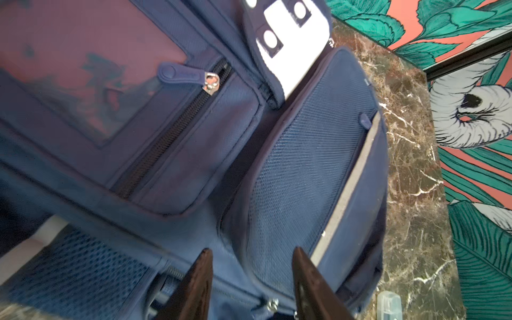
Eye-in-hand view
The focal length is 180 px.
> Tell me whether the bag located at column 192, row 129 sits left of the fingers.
yes
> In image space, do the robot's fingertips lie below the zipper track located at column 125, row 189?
yes
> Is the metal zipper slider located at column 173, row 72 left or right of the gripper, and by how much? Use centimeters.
left by 5.1 centimeters
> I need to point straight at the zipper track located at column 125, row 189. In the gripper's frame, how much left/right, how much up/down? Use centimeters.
left by 7.3 centimeters; up by 2.4 centimeters
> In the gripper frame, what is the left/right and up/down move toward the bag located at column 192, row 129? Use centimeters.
left by 3.9 centimeters; up by 4.7 centimeters
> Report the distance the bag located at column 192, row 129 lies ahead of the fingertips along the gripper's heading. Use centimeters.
~5.7 centimeters
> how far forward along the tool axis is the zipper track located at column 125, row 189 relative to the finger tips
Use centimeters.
~2.5 centimeters
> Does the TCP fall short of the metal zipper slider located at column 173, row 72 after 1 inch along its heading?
yes
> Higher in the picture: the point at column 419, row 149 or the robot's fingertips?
the point at column 419, row 149
